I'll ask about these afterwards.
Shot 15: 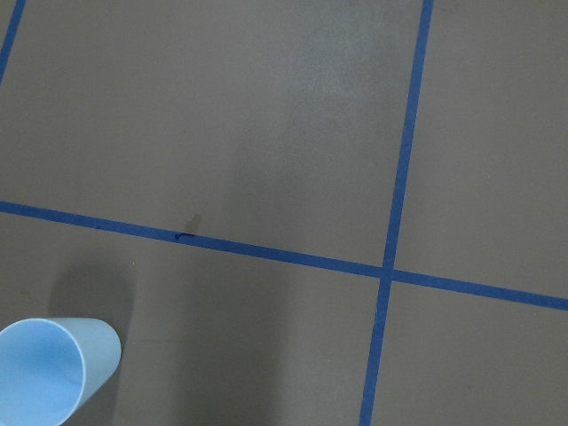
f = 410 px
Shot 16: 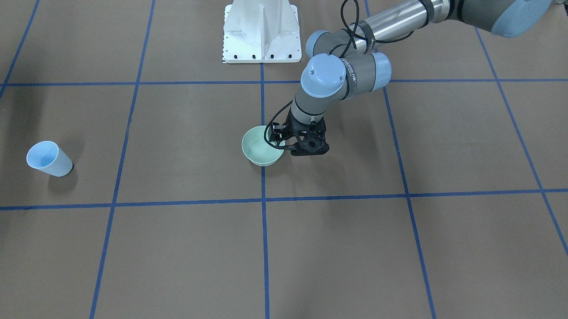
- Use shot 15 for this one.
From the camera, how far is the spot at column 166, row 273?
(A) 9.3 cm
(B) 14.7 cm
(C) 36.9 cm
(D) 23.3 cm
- (C) 36.9 cm
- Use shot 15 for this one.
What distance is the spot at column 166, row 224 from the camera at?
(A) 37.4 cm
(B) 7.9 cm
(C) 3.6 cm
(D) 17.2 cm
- (A) 37.4 cm
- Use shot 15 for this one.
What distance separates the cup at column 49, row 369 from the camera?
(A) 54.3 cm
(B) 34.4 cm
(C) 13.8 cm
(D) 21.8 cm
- (B) 34.4 cm
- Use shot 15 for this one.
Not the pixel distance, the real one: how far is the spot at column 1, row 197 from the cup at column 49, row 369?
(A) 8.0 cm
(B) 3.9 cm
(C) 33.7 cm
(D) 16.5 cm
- (D) 16.5 cm
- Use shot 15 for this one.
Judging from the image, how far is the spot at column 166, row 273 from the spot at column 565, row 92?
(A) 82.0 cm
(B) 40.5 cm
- (B) 40.5 cm
